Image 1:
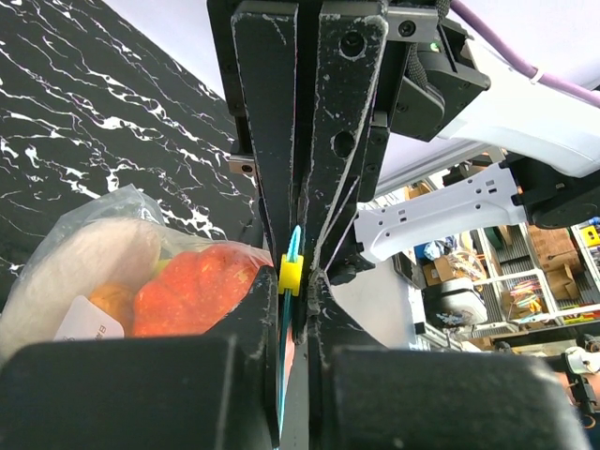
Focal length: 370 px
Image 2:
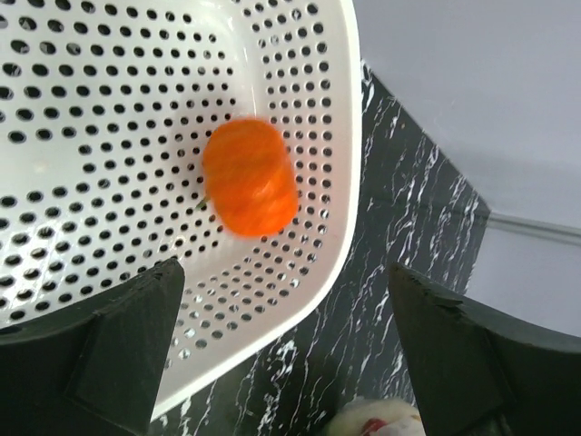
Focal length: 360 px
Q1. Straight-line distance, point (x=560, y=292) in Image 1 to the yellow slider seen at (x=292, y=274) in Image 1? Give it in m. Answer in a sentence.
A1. The yellow slider seen at (x=292, y=274) in Image 1 lies at a distance from point (x=560, y=292) in Image 1 of about 3.93 metres.

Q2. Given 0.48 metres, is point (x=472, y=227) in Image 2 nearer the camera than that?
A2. No

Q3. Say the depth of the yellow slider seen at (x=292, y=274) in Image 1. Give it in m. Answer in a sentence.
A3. The z-distance from the camera to the yellow slider seen at (x=292, y=274) in Image 1 is 0.14 metres.

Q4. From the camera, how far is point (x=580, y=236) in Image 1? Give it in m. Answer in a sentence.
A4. Point (x=580, y=236) in Image 1 sits 3.29 metres from the camera.

